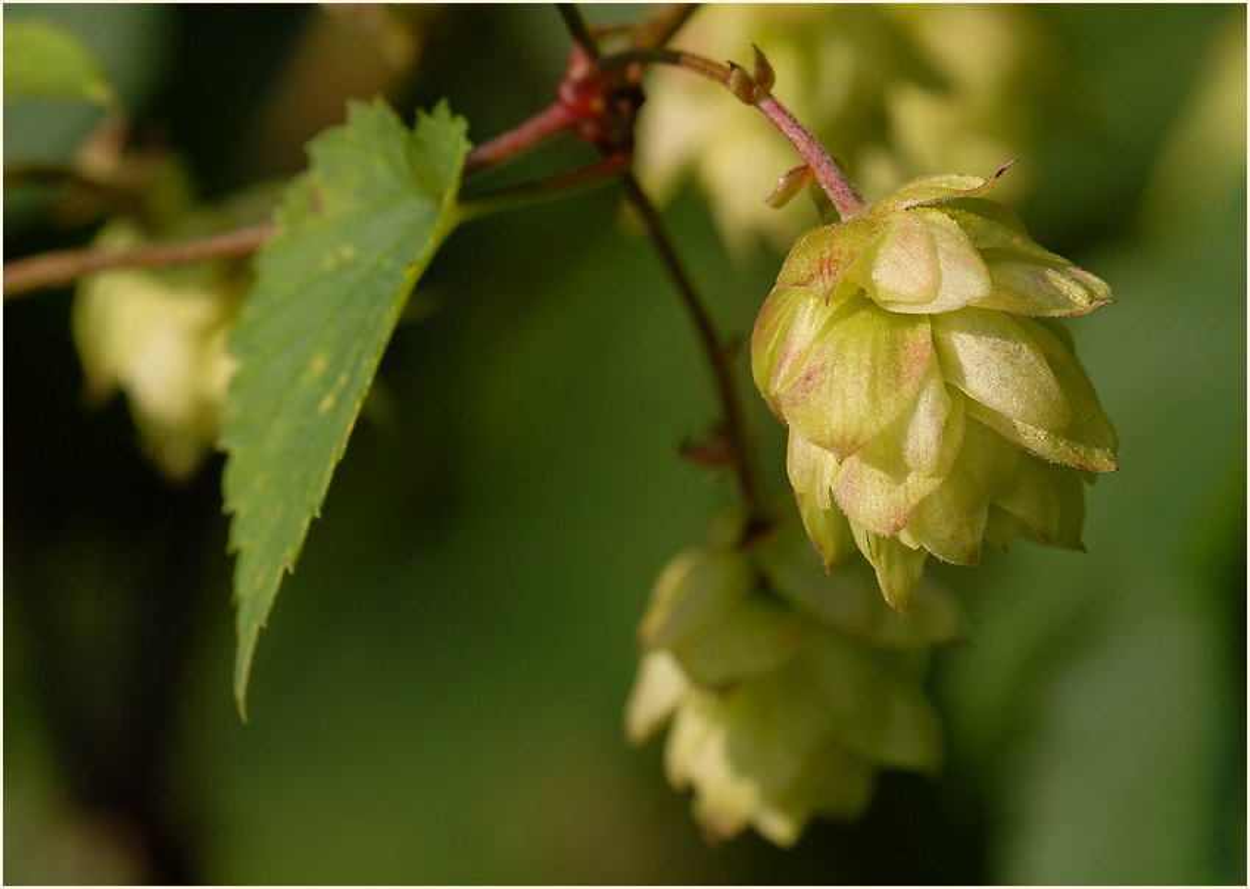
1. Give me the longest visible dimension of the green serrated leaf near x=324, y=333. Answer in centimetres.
~4.8 cm
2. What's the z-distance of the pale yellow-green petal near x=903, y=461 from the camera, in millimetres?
~135 mm
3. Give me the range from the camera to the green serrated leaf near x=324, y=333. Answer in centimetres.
~16.4 cm
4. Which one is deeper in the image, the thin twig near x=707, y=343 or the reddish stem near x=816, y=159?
the thin twig
